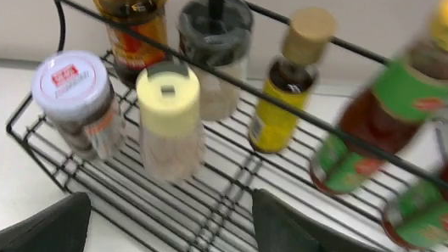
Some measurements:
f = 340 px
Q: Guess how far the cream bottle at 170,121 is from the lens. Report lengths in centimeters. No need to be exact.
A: 24 cm from the camera.
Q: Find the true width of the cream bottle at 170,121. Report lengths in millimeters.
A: Just about 46 mm.
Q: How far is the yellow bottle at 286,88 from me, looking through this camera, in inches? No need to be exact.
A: Roughly 10 in from the viewpoint.
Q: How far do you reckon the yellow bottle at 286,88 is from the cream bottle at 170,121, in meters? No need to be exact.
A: Around 0.09 m, point to point.
